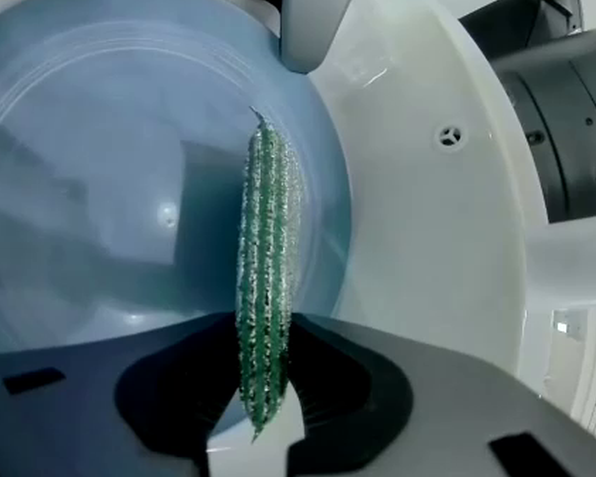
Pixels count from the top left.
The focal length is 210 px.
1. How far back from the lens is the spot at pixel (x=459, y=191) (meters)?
around 0.129 m
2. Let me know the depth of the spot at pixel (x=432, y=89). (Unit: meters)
around 0.150 m
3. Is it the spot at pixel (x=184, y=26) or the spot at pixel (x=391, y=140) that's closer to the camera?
the spot at pixel (x=184, y=26)
